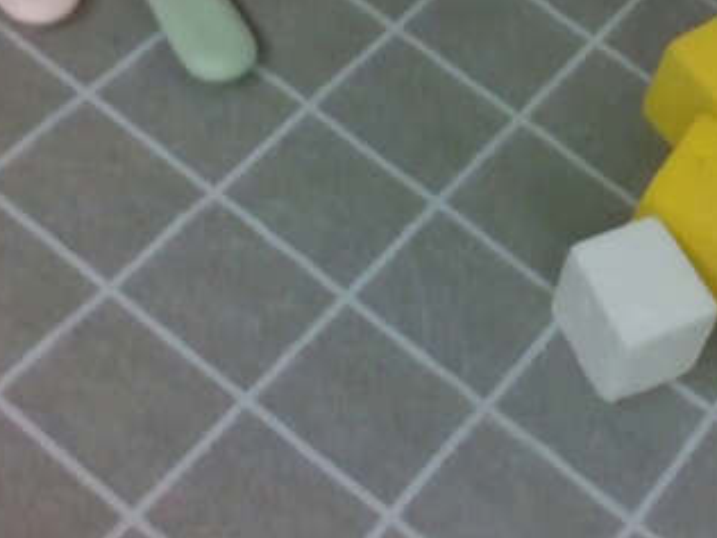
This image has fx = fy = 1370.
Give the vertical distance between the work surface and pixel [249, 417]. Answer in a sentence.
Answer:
Measured up from the work surface, pixel [249, 417] is at 0.0 centimetres.
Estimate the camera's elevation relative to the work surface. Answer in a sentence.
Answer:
The camera is 34.9 centimetres above the work surface.
